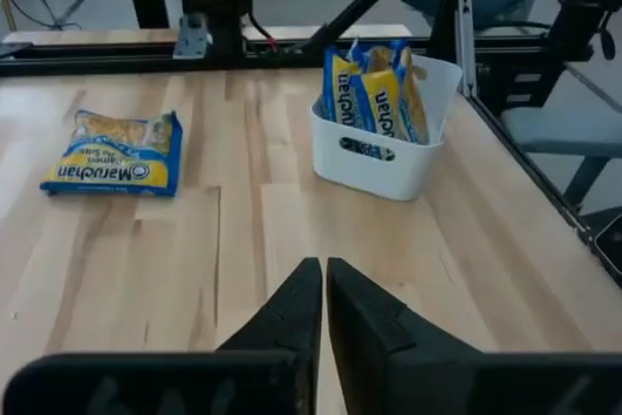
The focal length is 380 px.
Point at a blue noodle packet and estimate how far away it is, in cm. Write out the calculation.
Location: (113, 154)
Endpoints: (64, 151), (180, 154)
Span in the image = √((180 - 64)² + (154 - 151)²) = 116 px
True span ≈ 12.1 cm
Depth = focal length × true span / span in the image = 380 × 12.1 / 116 = 39.6 cm
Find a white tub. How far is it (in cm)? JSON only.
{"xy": [387, 141], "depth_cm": 36.2}
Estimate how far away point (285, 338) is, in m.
0.062
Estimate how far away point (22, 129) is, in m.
0.488
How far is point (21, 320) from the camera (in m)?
0.305
